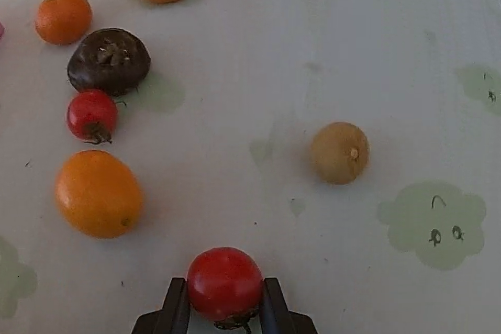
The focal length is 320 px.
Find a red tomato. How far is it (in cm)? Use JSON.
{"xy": [224, 281], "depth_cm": 10.5}
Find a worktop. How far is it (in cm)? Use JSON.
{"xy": [387, 56], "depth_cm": 16.2}
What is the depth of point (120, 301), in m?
0.129
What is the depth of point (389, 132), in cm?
14.7
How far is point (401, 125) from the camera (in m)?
0.147
